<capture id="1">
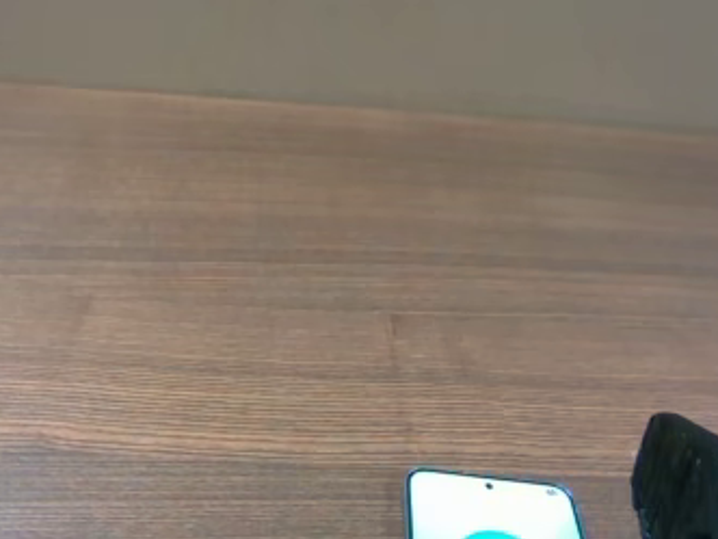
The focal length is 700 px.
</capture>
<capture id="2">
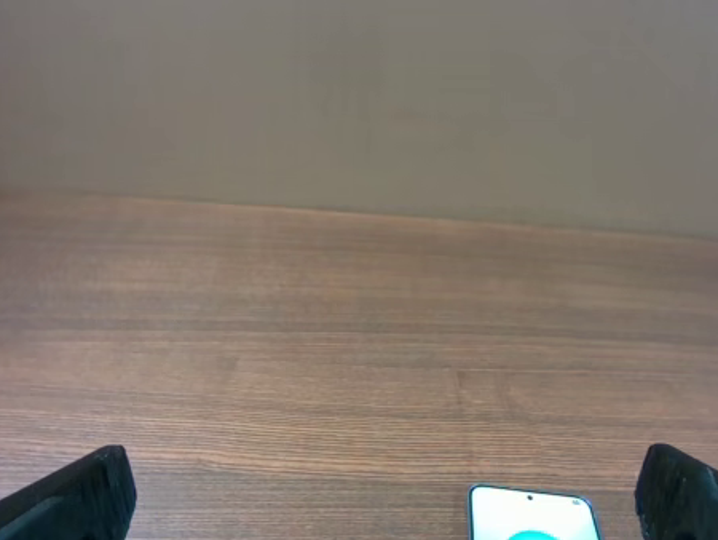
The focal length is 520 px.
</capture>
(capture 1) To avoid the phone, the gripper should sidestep left.
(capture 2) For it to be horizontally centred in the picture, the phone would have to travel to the left.
